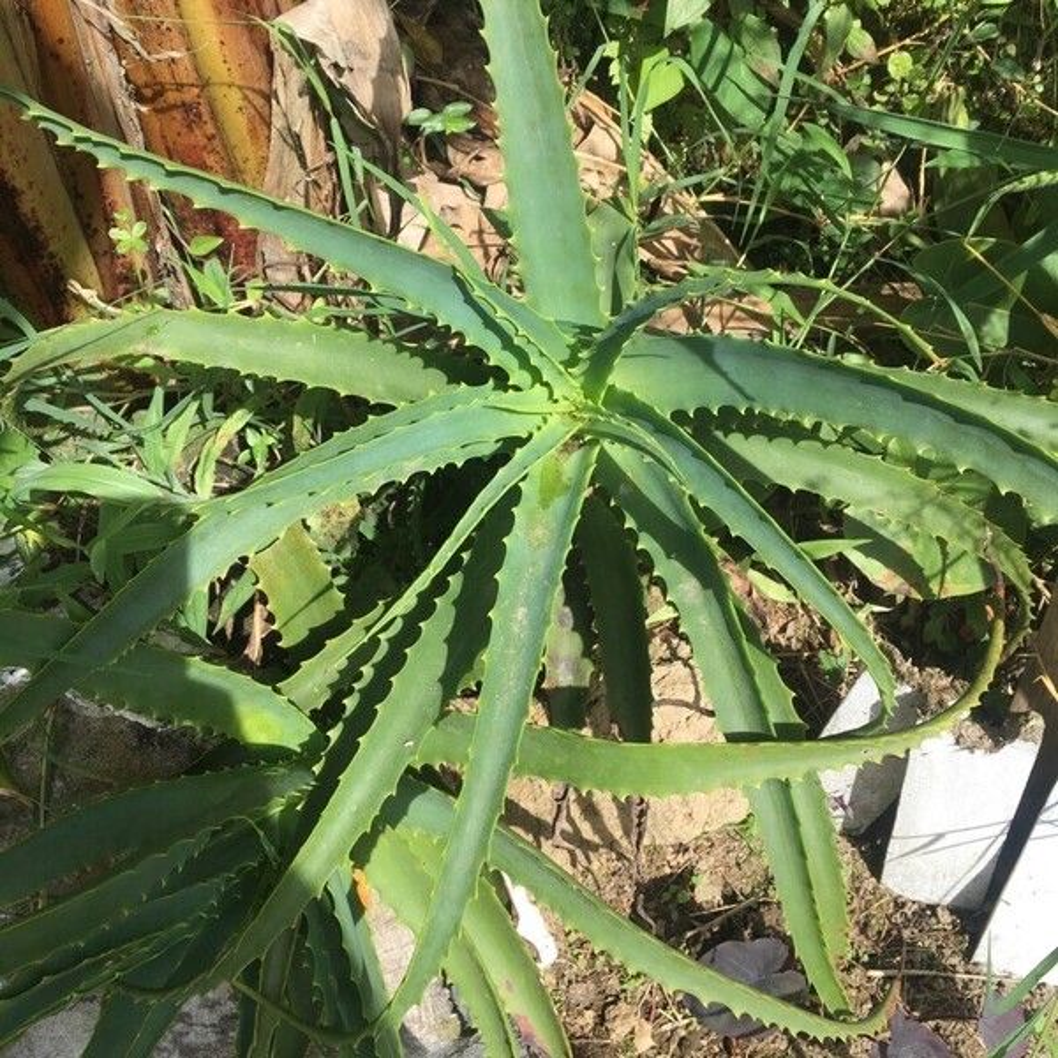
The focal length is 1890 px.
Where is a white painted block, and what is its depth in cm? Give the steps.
Position in the image: (954, 820)
Endpoints: (916, 898), (1011, 743)
Apparent size = √((1011 − 916)² + (898 − 743)²) = 182 px
Real size ≈ 14.5 cm
Depth = focal length × real size ÷ apparent size = 1890 × 14.5 ÷ 182 = 150.6 cm
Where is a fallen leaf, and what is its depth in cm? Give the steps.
Position in the image: (752, 974)
Endpoints: (702, 1023), (785, 946)
Apparent size = √((785 − 702)² + (1023 − 946)²) = 113 px
Real size ≈ 9.0 cm
Depth = focal length × real size ÷ apparent size = 1890 × 9.0 ÷ 113 = 150.5 cm
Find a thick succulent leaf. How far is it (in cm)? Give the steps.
Position in the image: (692, 757)
Endpoints: (422, 762), (977, 699)
Apparent size = √((977 − 422)² + (762 − 699)²) = 559 px
Real size ≈ 36.8 cm
Depth = focal length × real size ÷ apparent size = 1890 × 36.8 ÷ 559 = 124.4 cm
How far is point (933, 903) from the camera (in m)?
1.53
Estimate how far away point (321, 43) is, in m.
1.37
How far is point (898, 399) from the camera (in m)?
1.18
